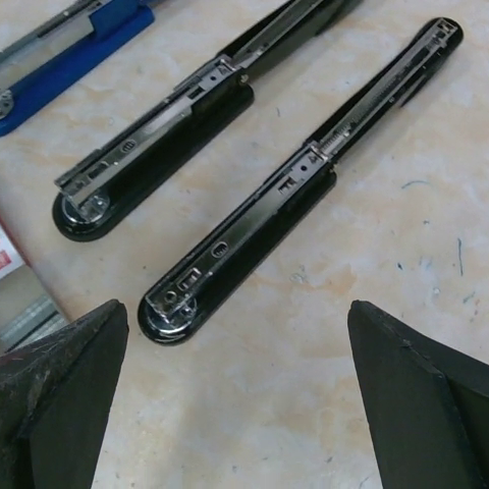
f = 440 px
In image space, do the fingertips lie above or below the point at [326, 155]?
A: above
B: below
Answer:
B
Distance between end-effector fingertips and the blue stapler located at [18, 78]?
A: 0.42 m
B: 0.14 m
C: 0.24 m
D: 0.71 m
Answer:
C
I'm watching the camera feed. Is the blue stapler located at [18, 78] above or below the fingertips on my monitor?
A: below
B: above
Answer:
B
